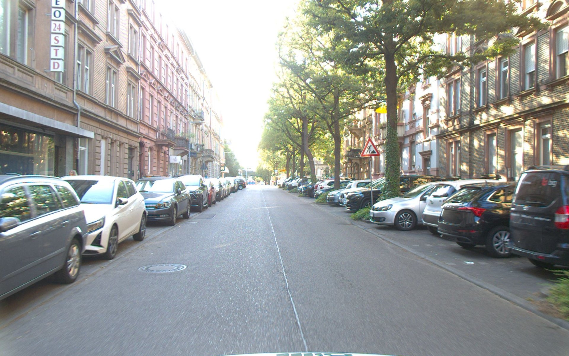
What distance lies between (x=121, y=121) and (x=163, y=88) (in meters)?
13.0

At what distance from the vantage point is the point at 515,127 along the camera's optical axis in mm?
22410

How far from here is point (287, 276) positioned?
7259mm

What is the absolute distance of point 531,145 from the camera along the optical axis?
2107 cm

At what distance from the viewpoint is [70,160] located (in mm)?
20146

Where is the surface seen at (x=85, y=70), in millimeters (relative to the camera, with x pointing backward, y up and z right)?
(-22539, 4674, -9581)

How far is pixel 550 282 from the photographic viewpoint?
20.3 ft

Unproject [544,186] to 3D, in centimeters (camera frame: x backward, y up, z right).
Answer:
(-769, -17, 410)

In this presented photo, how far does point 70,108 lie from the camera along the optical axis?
19652 mm

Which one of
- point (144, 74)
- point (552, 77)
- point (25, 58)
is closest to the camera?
point (25, 58)

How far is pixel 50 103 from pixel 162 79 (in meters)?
22.4

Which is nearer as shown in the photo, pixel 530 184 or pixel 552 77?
pixel 530 184

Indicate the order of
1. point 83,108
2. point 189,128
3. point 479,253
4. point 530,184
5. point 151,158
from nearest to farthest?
point 530,184, point 479,253, point 83,108, point 151,158, point 189,128

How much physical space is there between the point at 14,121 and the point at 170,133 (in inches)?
914

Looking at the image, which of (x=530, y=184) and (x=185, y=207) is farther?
(x=185, y=207)

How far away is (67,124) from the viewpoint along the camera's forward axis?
19.9m

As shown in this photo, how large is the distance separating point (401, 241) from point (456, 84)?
65.2 feet

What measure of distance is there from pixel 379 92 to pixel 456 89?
6.90m

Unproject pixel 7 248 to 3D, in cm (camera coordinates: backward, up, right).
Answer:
(-496, -72, -291)

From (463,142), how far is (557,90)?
27.9 feet

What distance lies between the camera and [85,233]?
7520mm

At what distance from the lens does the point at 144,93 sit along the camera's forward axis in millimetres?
33672

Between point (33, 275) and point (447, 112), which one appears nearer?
point (33, 275)
